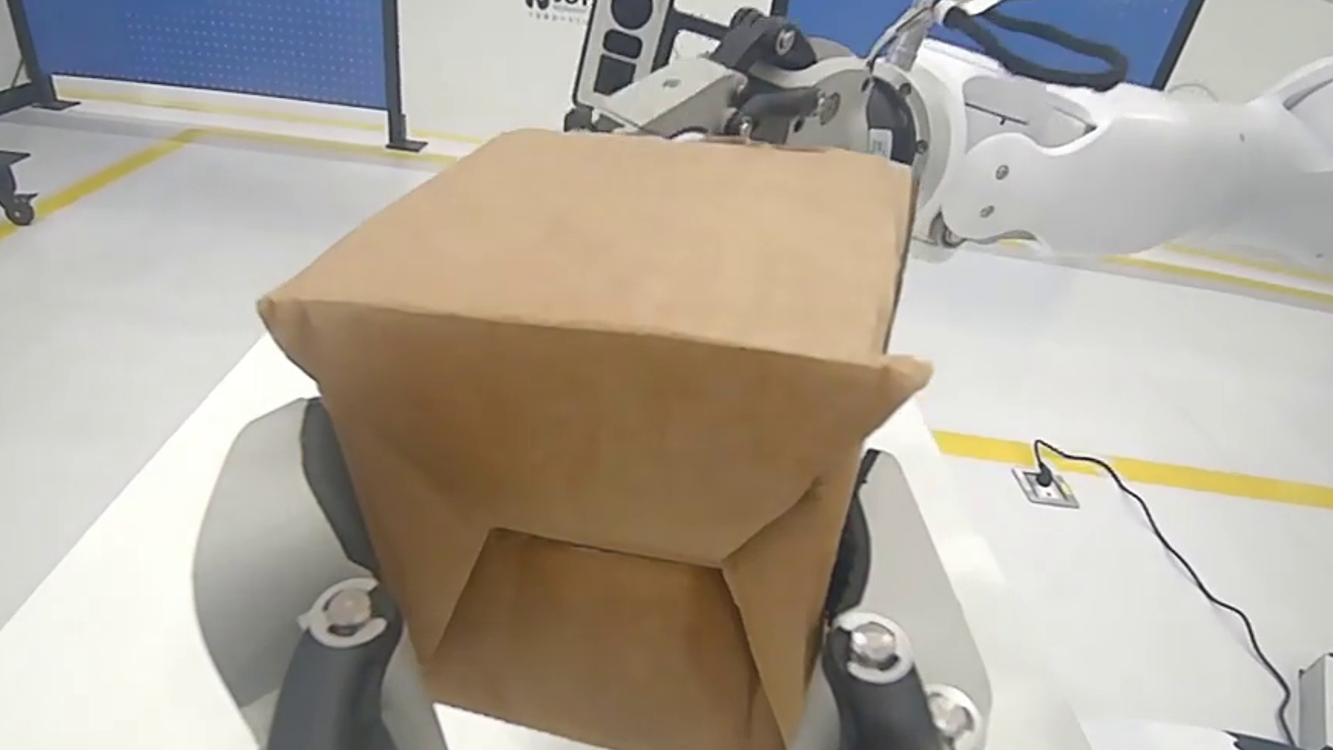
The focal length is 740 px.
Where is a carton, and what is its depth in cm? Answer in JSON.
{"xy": [609, 332], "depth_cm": 8.3}
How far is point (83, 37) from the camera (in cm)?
281.8
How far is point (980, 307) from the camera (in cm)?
246.4
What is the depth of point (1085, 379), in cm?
213.4
